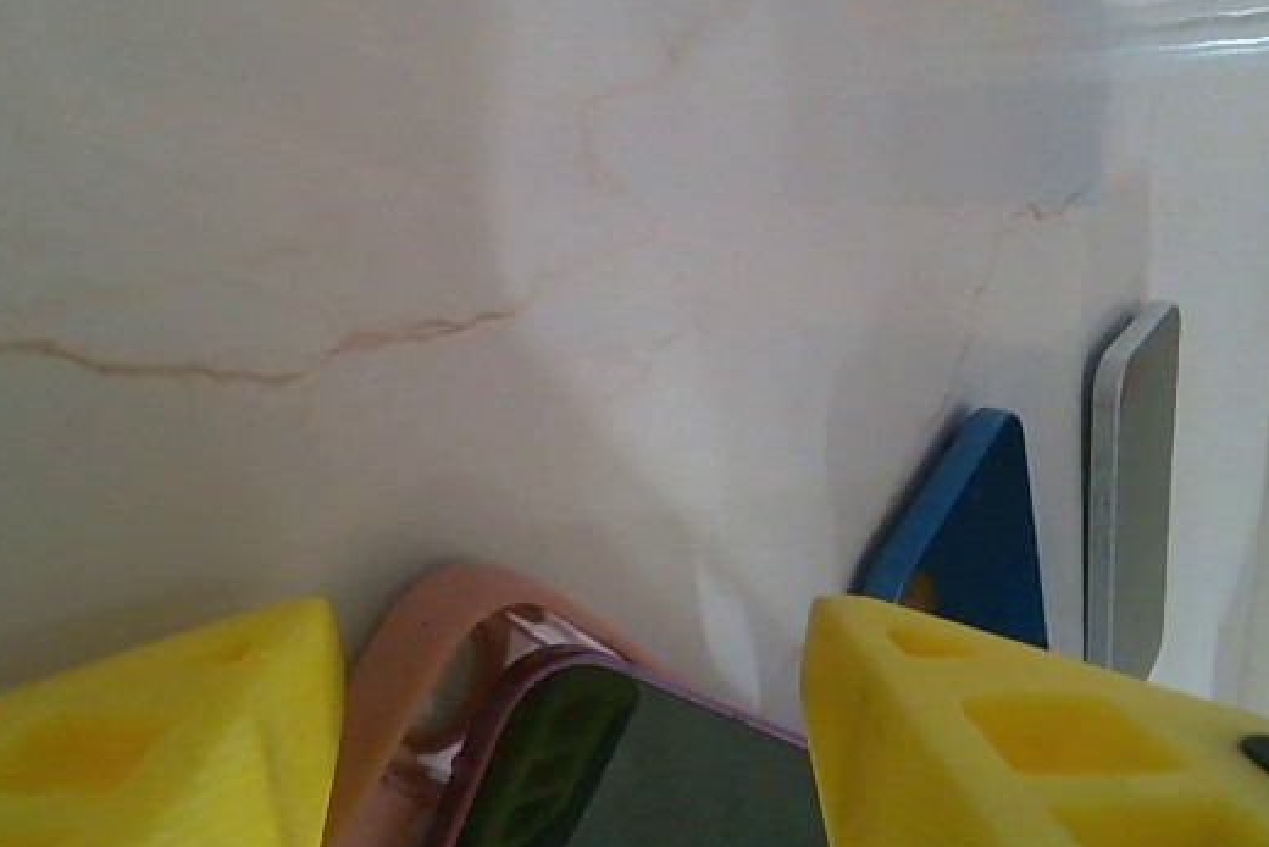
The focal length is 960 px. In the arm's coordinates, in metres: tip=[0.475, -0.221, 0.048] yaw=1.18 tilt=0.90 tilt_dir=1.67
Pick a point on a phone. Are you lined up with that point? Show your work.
Phone: pixel (594, 767)
Where the gripper would land if lowered straight down: (417, 586)
Error right in the picture: about 0.023 m
Error up in the picture: about -0.029 m
Picture right, in the arm's axes = (cos(yaw), sin(yaw)) = (cos(1.18), sin(1.18)) = (0.381, 0.925)
Picture up, in the arm's axes = (-sin(yaw), cos(yaw)) = (-0.925, 0.381)
Move = error right * picture right + error up * picture up = 0.023 * (0.381, 0.925) + (-0.029) * (-0.925, 0.381) = (0.036, 0.010) m
New position = tip + move = (0.475, -0.221) + (0.036, 0.010) = (0.511, -0.211) m
Distance to move = sqrt(0.036^2 + 0.010^2) = 0.037 m
Lined up (within 0.02 m)? 0.037 >= 0.02, so no
